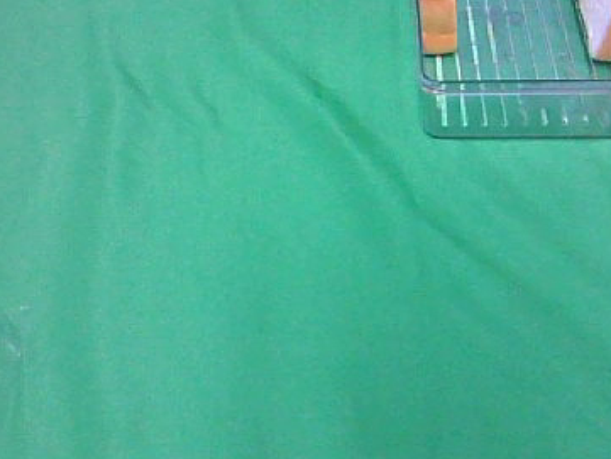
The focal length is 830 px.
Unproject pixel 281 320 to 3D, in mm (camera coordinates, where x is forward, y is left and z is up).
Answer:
(398, 11, -42)

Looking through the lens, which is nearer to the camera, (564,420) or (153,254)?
(564,420)

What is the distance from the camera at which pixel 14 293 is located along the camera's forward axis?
16.19 inches

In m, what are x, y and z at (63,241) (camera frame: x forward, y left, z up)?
(0.426, 0.121, -0.005)

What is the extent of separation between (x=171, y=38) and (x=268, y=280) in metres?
0.180

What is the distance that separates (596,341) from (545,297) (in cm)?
2.9

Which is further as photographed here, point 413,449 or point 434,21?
point 434,21

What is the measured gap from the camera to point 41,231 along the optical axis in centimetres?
43.0

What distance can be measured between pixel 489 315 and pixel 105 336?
0.178 meters

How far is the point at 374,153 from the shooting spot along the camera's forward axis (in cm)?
44.8

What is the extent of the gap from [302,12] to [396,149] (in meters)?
0.122

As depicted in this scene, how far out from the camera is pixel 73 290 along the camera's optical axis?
1.347ft

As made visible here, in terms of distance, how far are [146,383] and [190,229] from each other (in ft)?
0.265

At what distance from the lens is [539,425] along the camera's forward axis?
0.368 m

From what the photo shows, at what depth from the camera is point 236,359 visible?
388mm

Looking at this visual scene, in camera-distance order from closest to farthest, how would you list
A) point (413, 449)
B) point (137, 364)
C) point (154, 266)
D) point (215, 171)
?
point (413, 449)
point (137, 364)
point (154, 266)
point (215, 171)

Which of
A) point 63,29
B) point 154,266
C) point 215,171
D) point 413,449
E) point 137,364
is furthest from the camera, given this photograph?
point 63,29

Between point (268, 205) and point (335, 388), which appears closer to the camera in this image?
point (335, 388)

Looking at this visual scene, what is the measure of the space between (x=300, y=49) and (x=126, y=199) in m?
0.140

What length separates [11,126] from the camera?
468 millimetres

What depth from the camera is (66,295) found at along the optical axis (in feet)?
1.344

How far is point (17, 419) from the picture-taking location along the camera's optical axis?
1.241 ft

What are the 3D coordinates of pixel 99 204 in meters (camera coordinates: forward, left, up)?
(0.437, 0.107, 0.013)
